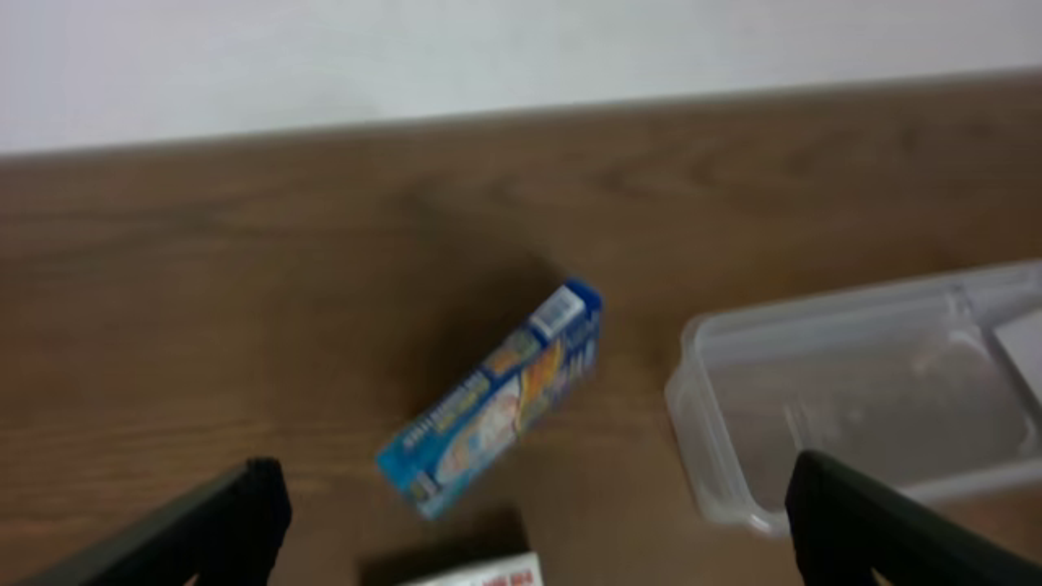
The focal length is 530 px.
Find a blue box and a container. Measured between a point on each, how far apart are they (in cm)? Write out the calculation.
Blue box: pixel (435, 456), depth ≈ 29.5 cm
Container: pixel (866, 375), depth ≈ 43.2 cm
Gap across the image ≈ 33.3 cm
Depth gap = 43.2 - 29.5 = 13.7 cm
Straight-line distance = sqrt(gap across the image^2 + depth gap^2) = sqrt(33.3^2 + 13.7^2) = 36.0 cm
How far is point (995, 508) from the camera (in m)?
0.391
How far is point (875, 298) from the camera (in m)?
0.364
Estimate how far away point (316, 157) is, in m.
0.517
